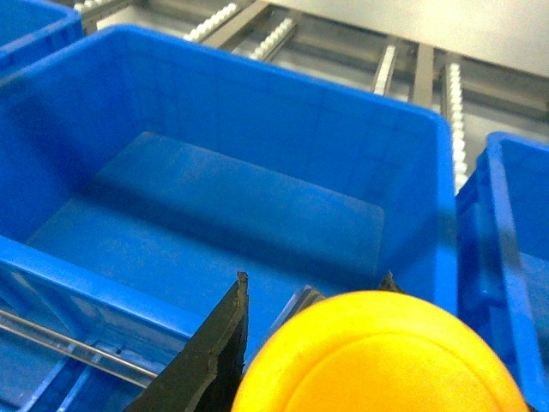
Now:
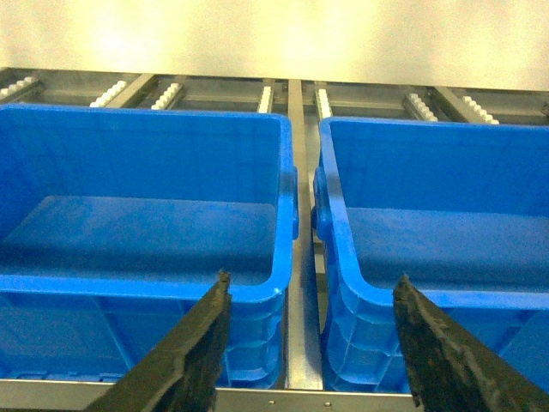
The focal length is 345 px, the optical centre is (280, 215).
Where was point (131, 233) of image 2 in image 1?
[223, 200]
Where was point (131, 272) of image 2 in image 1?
[217, 247]
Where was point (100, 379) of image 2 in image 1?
hidden
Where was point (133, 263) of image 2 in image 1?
[220, 236]
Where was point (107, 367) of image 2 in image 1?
hidden
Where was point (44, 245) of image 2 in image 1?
[134, 189]
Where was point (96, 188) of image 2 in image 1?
[195, 136]
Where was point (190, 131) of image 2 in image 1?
[319, 105]
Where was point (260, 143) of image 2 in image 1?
[398, 140]
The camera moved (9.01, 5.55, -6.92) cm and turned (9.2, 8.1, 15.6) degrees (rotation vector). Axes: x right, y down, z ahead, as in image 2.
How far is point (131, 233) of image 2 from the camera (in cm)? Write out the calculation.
Match in image 1: (223, 200)
Lens distortion: small
Corrected for the turn = (223, 200) rotated by (-9.2, -8.1, -15.6) degrees = (177, 279)
Disparity in x = 177 - 131 = 46 px
Pixels from centre = 177 - 280 = -103 px
Depth = (focal length * move right - pixels from centre * move ahead) / disparity = (345 * 9.01 - (-103) * (-6.92)) / 46 = (3108.45 - 712.76) / 46 = 2395.69 / 46 = 52.1 cm
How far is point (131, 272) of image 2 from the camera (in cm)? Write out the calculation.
Match in image 1: (217, 247)
Lens distortion: small
Corrected for the turn = (217, 247) rotated by (-9.2, -8.1, -15.6) degrees = (182, 330)
Disparity in y = 330 - 272 = 58 px
Pixels from centre = 330 - 215 = 115 px
Depth = (focal length * move down - pixels from centre * move ahead) / disparity = (345 * 5.55 - 115 * (-6.92)) / 58 = (1914.75 - (-795.8)) / 58 = 2710.55 / 58 = 46.7 cm
